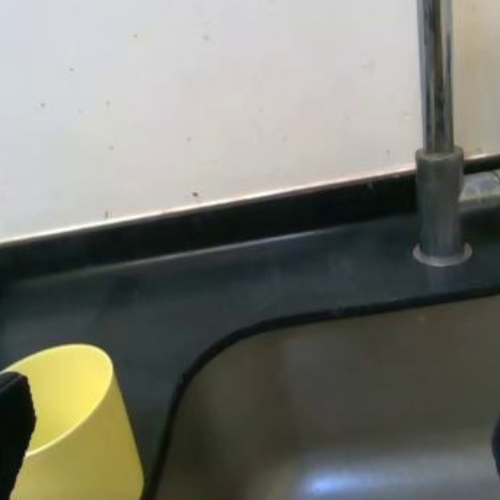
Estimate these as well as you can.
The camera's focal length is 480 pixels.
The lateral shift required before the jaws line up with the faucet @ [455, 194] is 148 millimeters to the right.
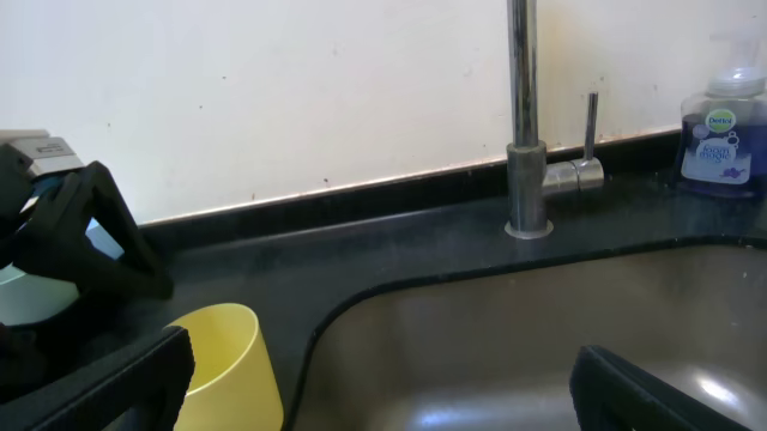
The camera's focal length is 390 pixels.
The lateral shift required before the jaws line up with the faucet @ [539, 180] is 148 millimeters to the right.
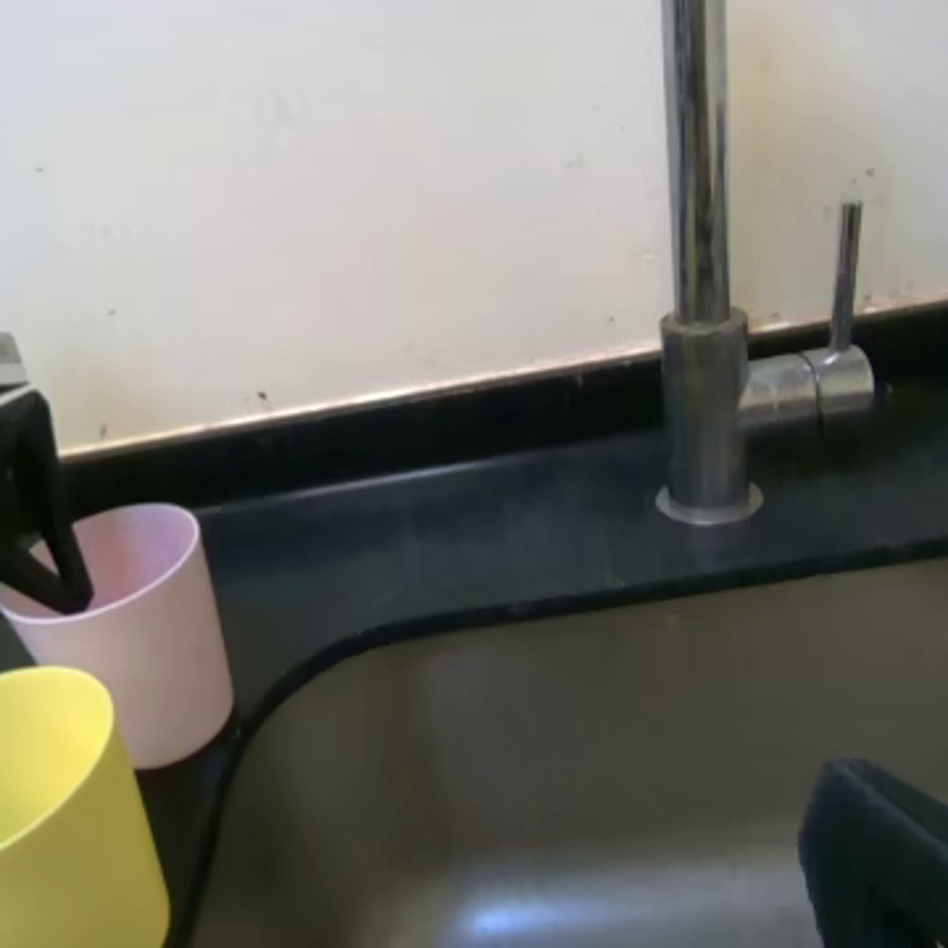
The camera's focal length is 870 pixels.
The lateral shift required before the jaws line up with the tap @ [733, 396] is 148 millimeters to the right.
